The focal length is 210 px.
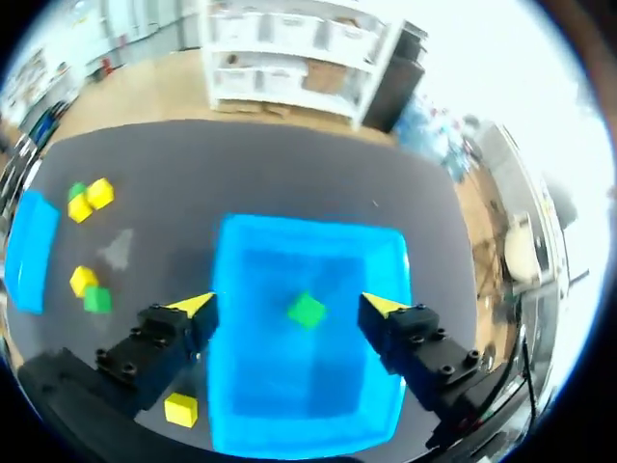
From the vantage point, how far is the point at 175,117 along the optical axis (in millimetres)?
1267

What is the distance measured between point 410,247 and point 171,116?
71.41 inches

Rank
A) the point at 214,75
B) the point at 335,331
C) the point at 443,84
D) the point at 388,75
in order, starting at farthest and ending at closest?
1. the point at 443,84
2. the point at 214,75
3. the point at 388,75
4. the point at 335,331

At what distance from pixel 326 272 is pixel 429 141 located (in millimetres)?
1316

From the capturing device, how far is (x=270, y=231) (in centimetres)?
17.1

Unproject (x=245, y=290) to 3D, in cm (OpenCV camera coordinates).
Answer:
(-5.4, 7.0, 20.6)

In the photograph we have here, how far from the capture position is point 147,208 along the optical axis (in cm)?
22.9

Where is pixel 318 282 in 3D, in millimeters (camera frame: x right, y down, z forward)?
(25, 64, 222)

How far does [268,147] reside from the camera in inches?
11.56

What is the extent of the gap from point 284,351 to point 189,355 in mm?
148

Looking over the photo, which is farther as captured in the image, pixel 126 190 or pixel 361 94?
pixel 361 94

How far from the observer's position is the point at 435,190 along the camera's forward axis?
0.319m

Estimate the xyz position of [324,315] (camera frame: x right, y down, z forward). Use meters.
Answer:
(0.031, 0.100, 0.207)

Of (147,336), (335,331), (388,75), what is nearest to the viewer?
(147,336)

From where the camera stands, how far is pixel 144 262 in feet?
0.661

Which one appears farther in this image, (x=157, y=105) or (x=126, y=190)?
(x=157, y=105)

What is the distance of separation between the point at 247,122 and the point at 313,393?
1.310 ft

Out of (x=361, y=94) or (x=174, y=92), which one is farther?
(x=174, y=92)

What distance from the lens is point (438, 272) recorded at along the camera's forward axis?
9.95 inches

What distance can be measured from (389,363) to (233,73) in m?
1.516

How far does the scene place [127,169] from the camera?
0.811 ft

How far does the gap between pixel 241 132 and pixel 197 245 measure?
0.193 meters

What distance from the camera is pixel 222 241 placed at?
15.5 cm
